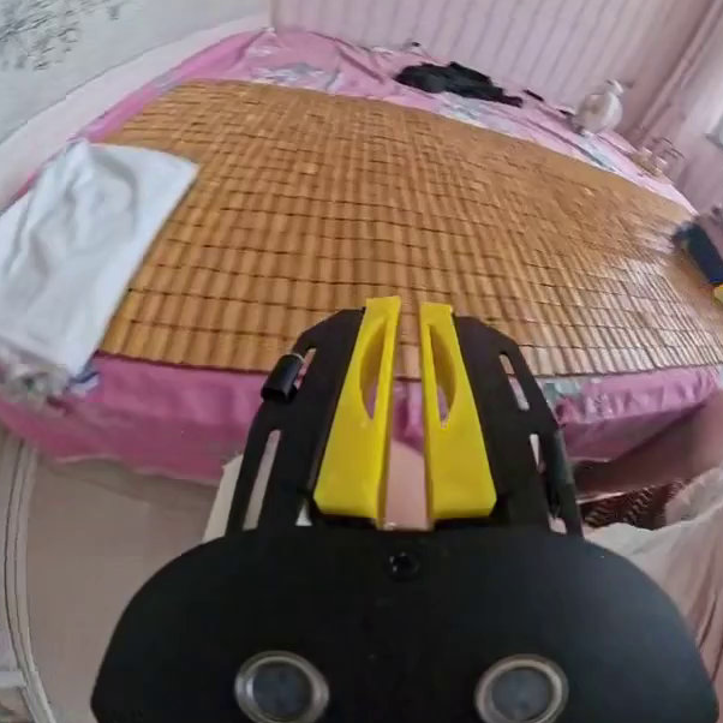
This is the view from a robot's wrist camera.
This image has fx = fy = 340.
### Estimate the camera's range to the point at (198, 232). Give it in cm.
Maybe 44.7 cm.

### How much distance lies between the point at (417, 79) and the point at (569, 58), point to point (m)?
approx 1.393 m

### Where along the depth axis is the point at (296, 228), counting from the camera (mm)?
Depth: 477 mm.

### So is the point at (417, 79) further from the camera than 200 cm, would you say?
Nope

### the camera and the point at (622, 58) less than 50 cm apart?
Nope

